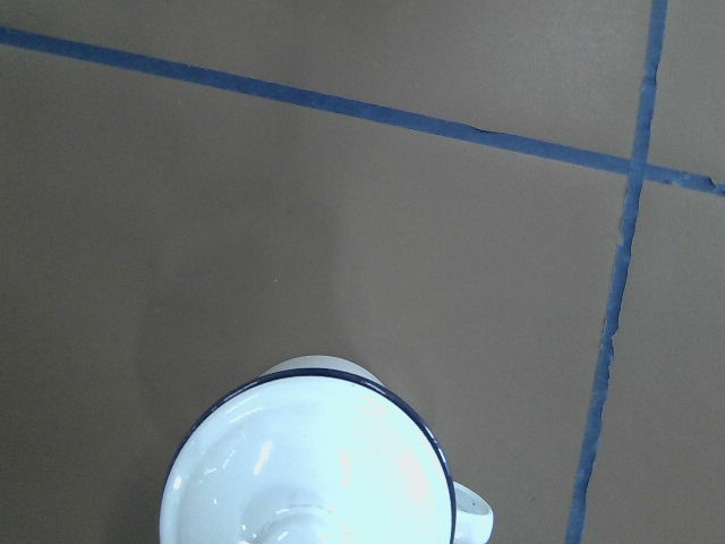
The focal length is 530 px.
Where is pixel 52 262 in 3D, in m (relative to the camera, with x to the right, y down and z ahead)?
(-0.171, -0.007, 0.290)

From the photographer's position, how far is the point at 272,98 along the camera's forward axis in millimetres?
302

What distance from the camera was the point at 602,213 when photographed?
1.021 feet

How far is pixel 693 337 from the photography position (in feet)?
1.026

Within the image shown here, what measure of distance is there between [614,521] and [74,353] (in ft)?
1.054

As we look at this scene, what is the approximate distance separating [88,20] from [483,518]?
13.02 inches

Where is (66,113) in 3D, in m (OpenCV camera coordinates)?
(-0.166, -0.090, 0.294)

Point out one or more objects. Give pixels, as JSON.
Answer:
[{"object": "round white knobbed lid", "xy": [317, 465]}]

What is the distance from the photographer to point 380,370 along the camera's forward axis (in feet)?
0.983

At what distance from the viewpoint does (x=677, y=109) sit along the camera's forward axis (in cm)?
31.6

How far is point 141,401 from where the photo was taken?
290mm

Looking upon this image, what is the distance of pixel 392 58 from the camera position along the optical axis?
1.008ft

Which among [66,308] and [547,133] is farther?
[547,133]

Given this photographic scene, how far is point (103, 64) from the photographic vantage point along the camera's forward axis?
29.7 cm

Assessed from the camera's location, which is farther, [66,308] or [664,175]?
[664,175]

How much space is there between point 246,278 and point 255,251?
0.016m

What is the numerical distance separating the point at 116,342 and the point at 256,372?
0.258 feet
